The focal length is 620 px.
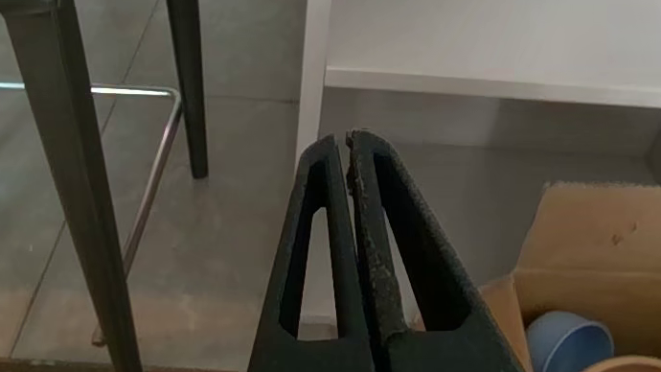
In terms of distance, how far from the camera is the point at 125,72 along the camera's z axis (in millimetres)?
1269

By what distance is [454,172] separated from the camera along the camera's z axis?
950 mm

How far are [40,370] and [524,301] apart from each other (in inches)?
23.81

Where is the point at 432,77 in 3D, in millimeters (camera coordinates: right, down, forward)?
(83, -88, 503)

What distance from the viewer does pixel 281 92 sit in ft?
4.128

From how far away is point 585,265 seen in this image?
0.669 meters

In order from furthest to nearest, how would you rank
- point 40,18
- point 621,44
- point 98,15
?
1. point 98,15
2. point 621,44
3. point 40,18

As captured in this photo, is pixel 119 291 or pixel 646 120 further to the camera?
pixel 646 120

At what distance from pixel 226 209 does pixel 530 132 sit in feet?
1.633

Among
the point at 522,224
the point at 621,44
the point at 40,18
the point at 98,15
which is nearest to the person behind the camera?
the point at 40,18

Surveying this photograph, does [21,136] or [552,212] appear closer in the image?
[552,212]

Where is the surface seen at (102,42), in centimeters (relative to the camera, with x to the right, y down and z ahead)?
(-50.4, -31.8, 134.1)

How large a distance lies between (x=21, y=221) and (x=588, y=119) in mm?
895

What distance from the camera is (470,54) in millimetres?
532

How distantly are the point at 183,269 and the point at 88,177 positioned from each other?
0.427m

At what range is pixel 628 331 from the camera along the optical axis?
0.747 meters

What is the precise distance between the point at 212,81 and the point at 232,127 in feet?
0.524

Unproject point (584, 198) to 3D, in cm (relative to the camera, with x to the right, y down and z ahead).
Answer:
(24.3, 1.2, 60.2)

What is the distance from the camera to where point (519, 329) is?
62.6cm

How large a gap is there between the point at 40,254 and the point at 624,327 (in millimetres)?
800

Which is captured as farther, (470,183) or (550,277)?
(470,183)

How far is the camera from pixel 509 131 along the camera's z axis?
98.1 cm

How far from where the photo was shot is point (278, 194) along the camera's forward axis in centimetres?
105.1
